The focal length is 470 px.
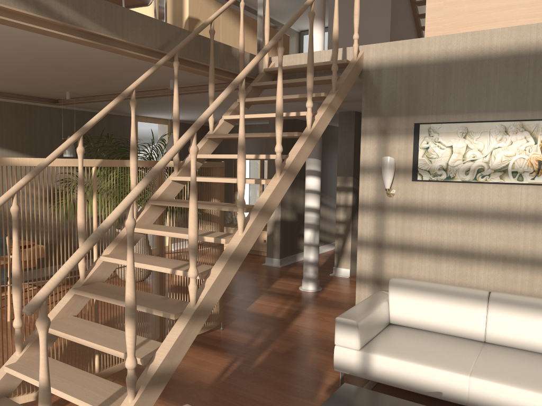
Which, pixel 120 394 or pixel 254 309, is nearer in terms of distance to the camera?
pixel 120 394

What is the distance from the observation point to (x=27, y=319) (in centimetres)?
482

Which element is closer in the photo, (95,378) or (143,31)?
(95,378)

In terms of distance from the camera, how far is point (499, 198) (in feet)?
12.0

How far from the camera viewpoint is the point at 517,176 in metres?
3.58

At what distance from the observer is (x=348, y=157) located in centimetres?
674

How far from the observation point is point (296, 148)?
3.33 metres

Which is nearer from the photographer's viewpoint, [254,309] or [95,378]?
[95,378]

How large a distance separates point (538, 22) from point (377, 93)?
1.31 meters

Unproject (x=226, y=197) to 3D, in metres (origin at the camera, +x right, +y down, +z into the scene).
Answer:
(-0.88, -0.10, 9.32)

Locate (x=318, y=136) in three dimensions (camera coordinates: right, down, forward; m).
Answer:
(0.36, -0.50, 3.54)

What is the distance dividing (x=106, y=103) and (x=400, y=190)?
4.20 meters

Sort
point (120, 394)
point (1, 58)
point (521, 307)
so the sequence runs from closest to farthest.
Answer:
point (120, 394)
point (521, 307)
point (1, 58)

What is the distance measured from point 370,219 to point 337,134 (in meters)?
5.02

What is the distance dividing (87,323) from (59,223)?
14.7ft

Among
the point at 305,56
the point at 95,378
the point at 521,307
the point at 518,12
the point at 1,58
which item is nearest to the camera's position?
the point at 95,378

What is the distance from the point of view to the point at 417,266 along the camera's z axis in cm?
405

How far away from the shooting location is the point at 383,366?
10.1 feet

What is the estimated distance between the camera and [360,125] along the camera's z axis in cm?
683

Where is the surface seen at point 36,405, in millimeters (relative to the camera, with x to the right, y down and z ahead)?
(-1556, 1349, 3119)

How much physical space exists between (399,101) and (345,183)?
2813 mm

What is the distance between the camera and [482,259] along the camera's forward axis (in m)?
3.76

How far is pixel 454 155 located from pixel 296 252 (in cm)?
441
